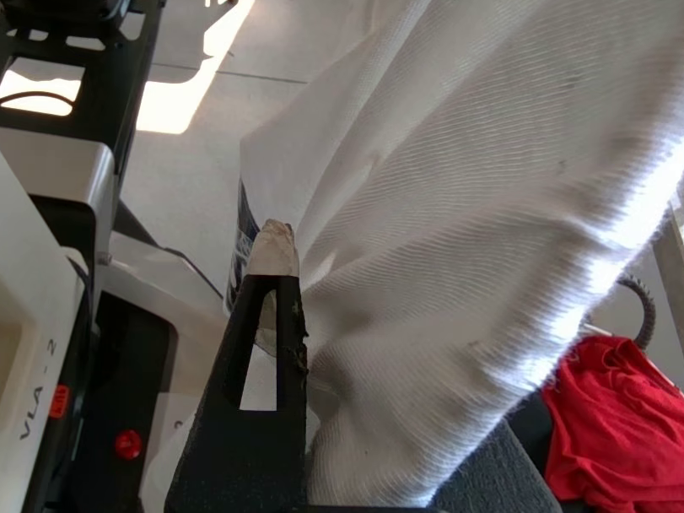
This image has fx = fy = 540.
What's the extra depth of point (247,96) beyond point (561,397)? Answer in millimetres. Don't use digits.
Four hundred thirty-four millimetres
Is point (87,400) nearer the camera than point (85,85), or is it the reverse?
Point (85,85)
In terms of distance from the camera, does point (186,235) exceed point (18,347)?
Yes
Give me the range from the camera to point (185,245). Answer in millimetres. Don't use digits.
Eight hundred twenty-six millimetres
